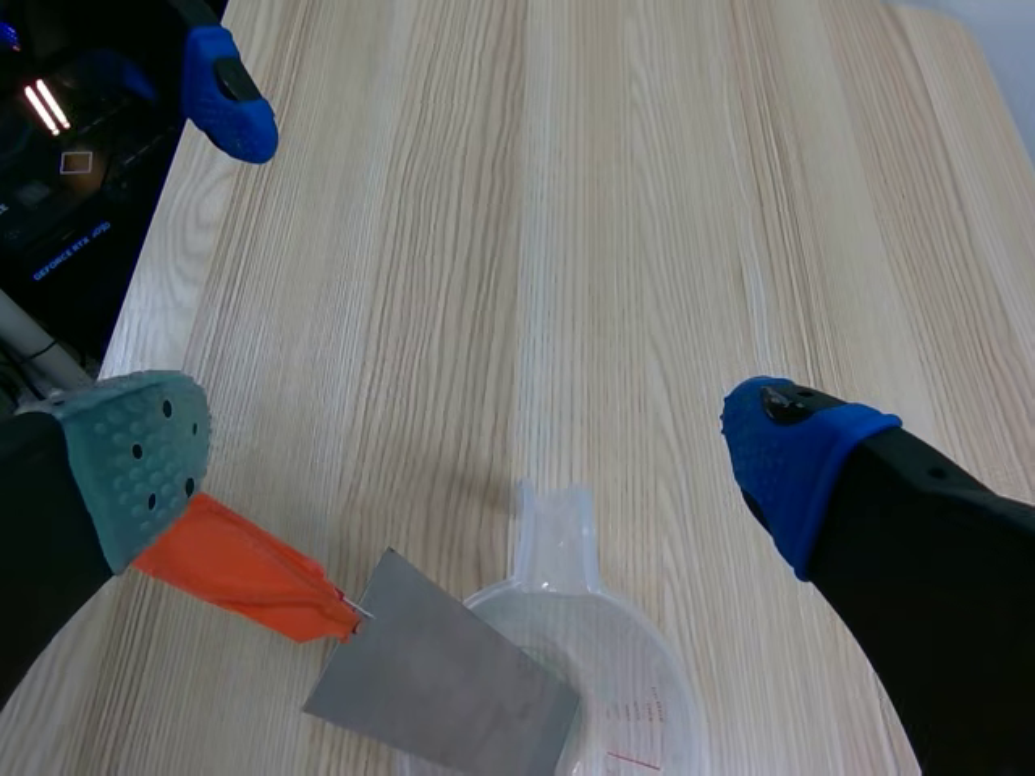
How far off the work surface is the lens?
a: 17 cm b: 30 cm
b
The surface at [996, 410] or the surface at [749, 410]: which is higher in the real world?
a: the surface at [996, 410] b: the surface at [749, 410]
b
